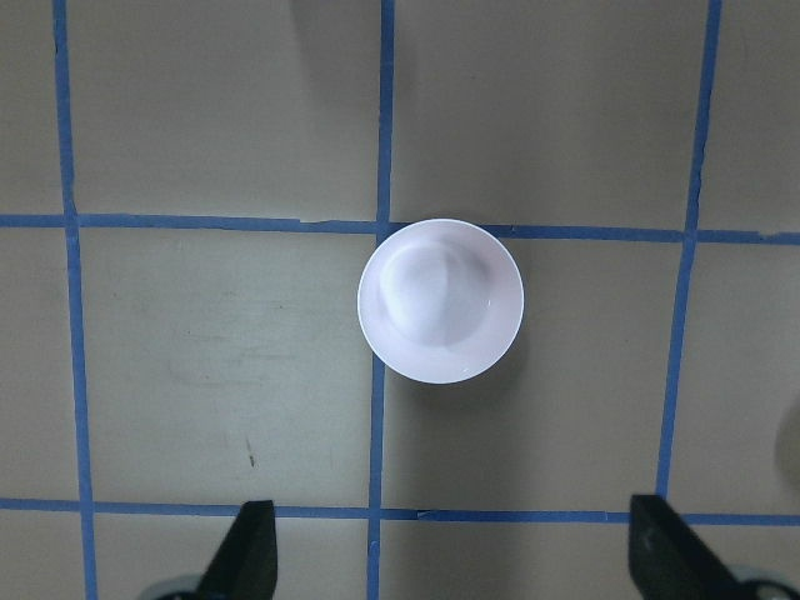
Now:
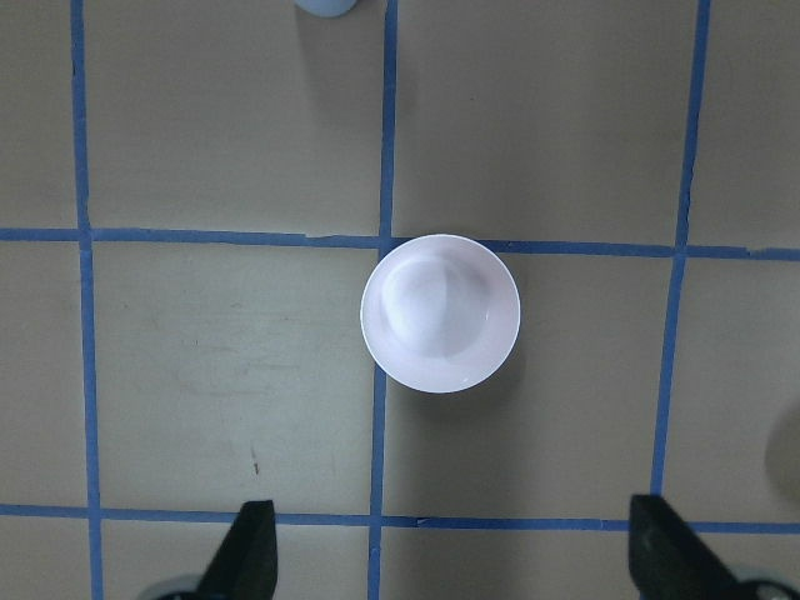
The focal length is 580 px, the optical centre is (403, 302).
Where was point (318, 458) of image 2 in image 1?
[315, 450]
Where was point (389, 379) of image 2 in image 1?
[387, 369]
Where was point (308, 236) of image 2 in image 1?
[302, 222]
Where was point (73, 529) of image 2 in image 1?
[65, 523]
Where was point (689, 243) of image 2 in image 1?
[699, 227]
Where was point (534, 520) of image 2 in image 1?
[537, 512]
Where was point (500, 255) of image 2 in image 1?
[503, 240]
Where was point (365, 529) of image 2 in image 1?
[364, 522]
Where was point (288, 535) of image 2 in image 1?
[286, 528]
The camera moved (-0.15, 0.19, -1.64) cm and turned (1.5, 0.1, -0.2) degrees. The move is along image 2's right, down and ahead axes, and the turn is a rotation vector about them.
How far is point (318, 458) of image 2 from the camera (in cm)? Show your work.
Same point in image 1: (315, 450)
Lens distortion: small
With the camera's turn undone = (315, 450) rotated by (-1.5, -0.1, 0.2) degrees = (313, 466)
Parallax in y = 466 − 458 = 8 px, too small to triangulate
Depth by eye ≈ 49.2 cm
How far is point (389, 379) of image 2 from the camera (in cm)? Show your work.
Same point in image 1: (387, 369)
Lens distortion: small
With the camera's turn undone = (387, 369) rotated by (-1.5, -0.1, 0.2) degrees = (386, 384)
Parallax in y = 384 − 379 = 5 px, too small to triangulate
Depth by eye ≈ 48.3 cm
